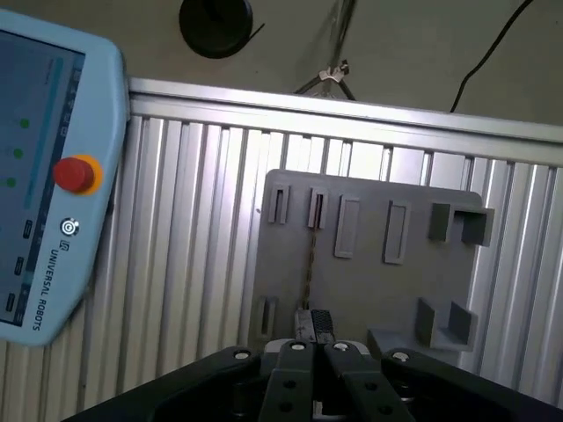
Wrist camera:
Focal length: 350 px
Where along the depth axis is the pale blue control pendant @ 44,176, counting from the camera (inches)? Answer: Roughly 12.4 inches from the viewpoint.
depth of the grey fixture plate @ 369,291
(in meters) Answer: Looks like 0.334 meters.
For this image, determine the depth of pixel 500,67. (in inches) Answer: It's about 42.6 inches away.
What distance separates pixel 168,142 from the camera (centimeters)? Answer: 33.9 centimeters.
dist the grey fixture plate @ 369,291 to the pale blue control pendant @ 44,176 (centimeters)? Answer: That's roughly 32.1 centimeters.
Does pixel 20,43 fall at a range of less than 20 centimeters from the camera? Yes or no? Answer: No
